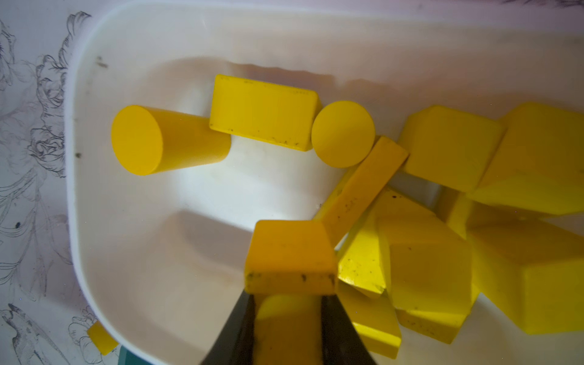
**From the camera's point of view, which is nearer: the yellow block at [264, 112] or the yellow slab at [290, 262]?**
yellow slab

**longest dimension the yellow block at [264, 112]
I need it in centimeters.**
5.7

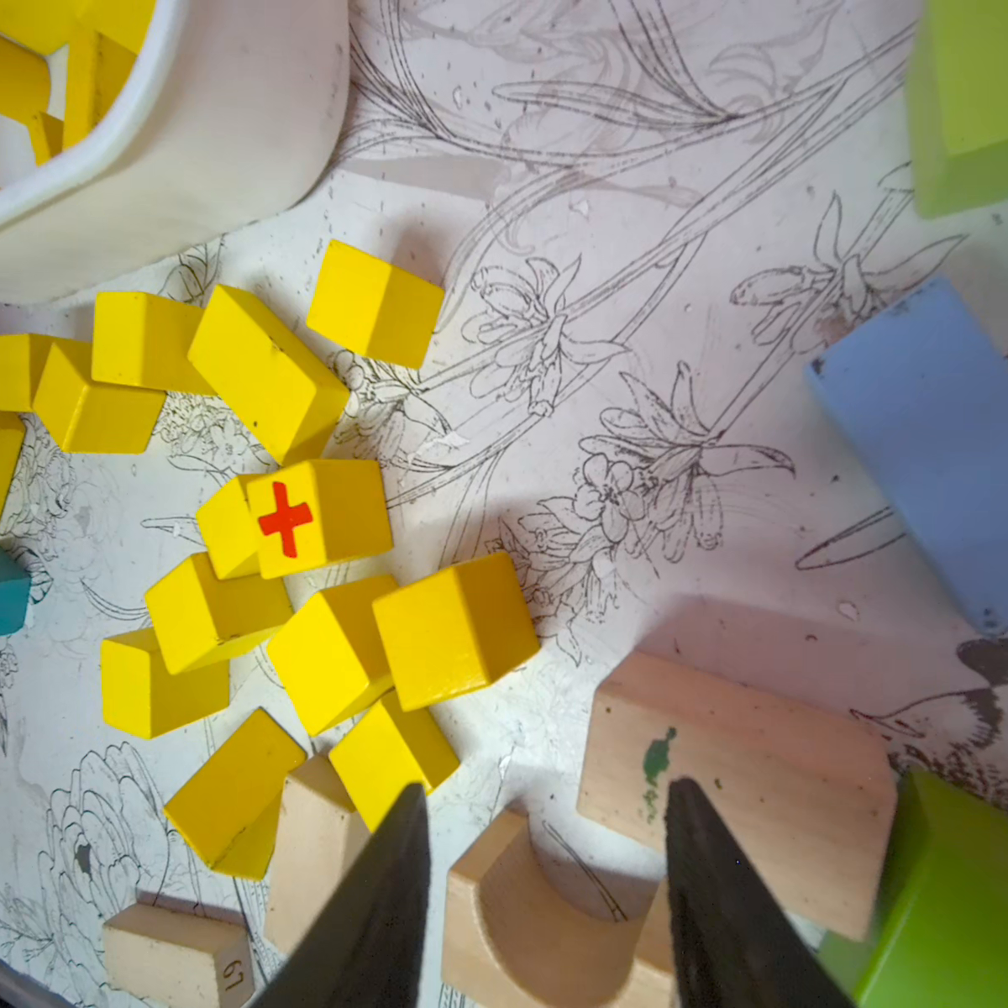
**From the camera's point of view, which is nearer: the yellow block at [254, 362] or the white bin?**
white bin

